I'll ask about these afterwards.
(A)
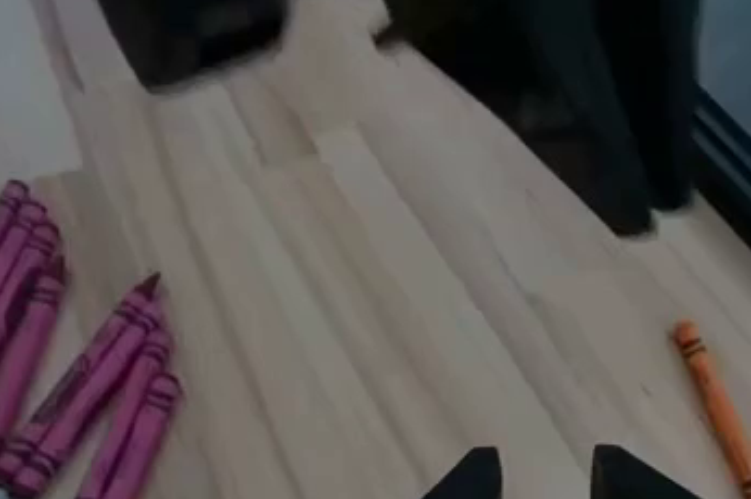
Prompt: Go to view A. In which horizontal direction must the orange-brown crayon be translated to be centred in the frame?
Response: left

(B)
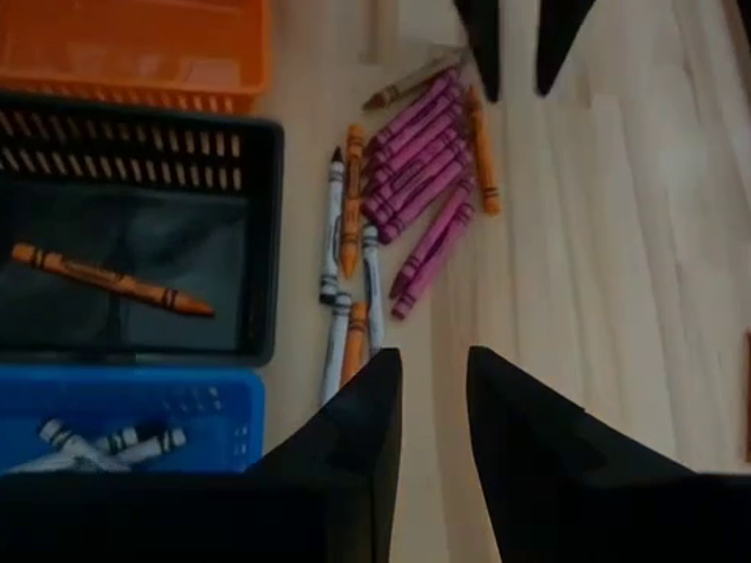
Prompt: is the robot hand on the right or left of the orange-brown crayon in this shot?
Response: right

